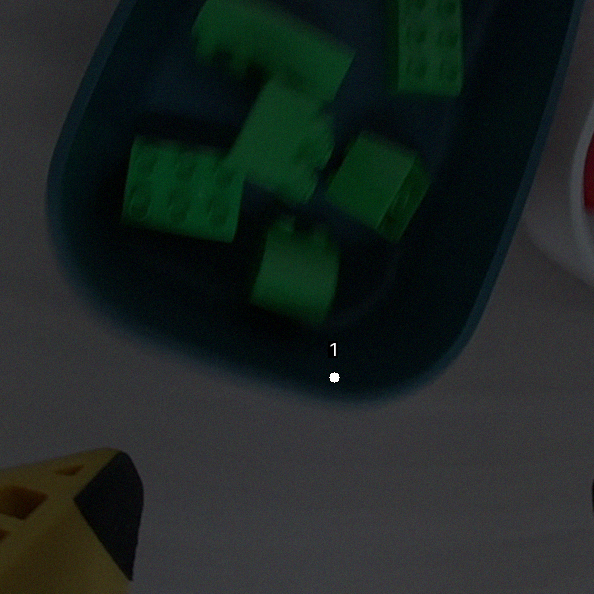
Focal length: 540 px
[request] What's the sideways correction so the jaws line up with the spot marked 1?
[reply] left 7 mm
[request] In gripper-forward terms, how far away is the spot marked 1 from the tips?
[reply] 93 mm
